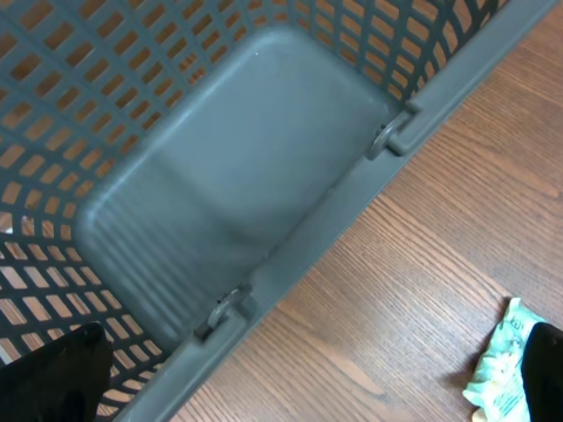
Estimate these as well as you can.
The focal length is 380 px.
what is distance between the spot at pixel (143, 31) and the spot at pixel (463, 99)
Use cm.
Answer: ~31.3 centimeters
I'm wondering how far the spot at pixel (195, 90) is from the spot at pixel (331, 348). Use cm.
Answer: ~33.0 centimeters
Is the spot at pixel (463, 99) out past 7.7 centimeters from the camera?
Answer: yes
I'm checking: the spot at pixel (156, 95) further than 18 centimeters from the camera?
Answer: yes
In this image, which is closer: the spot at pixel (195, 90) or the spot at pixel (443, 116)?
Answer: the spot at pixel (443, 116)
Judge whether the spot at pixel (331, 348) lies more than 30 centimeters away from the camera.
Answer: yes
